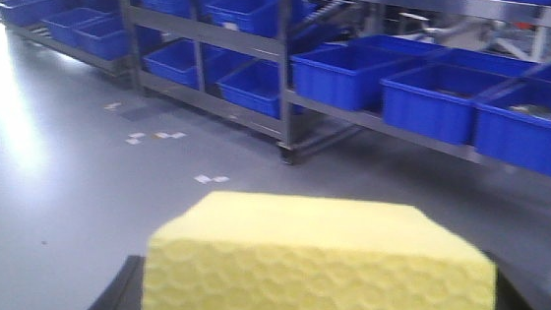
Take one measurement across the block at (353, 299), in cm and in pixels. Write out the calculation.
Actual span: about 5.7 cm
Endpoints: (143, 299), (494, 299)
Span in the image = 494 - 143 = 351 px
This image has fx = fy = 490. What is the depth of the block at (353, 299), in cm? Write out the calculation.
Depth = focal length * actual span / span in the image = 490 * 5.7 / 351 = 8.0 cm
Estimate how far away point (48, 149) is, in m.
2.532
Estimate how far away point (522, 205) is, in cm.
205.2
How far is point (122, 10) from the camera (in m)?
3.004
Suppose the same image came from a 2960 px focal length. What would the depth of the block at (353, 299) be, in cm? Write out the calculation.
Depth = focal length * actual span / span in the image = 2960 * 5.7 / 351 = 48.1 cm
